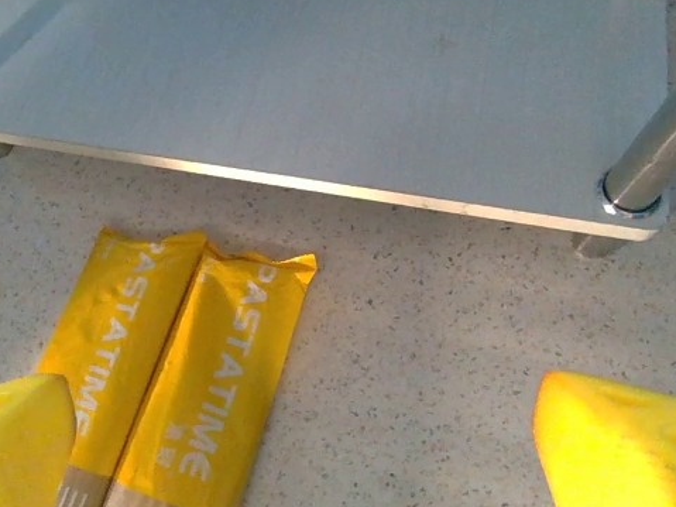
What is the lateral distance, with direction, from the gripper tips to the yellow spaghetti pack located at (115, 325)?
Left by 0.114 meters
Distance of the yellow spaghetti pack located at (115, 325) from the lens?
0.344 meters
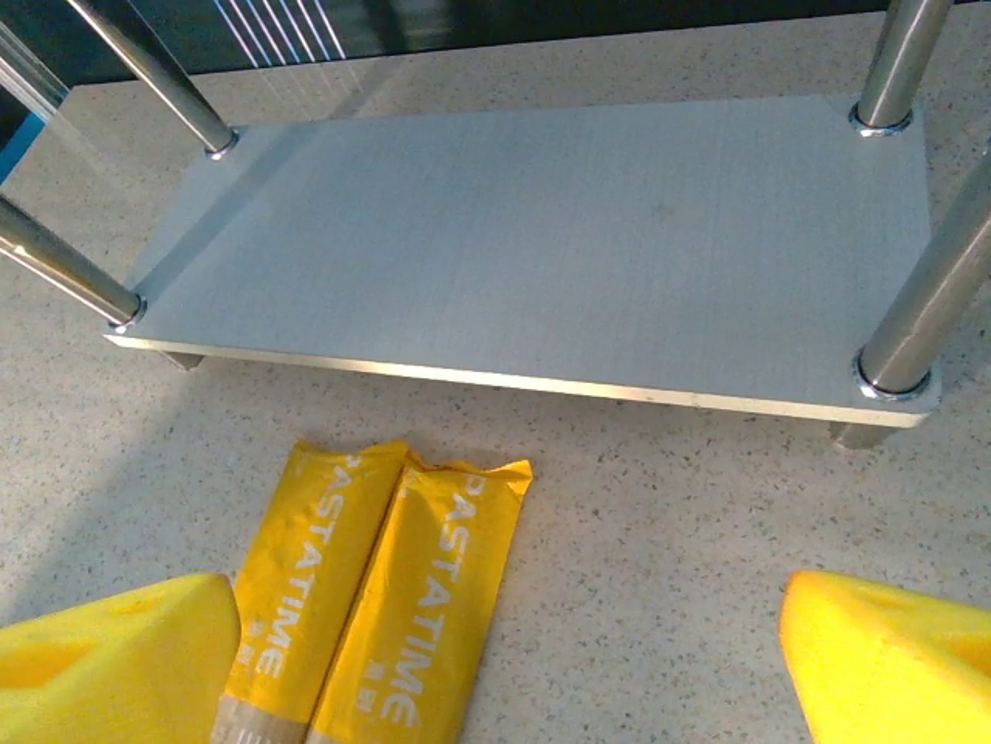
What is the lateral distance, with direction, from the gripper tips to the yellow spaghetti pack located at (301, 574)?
Left by 0.110 meters
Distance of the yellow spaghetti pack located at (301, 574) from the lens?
0.332 meters
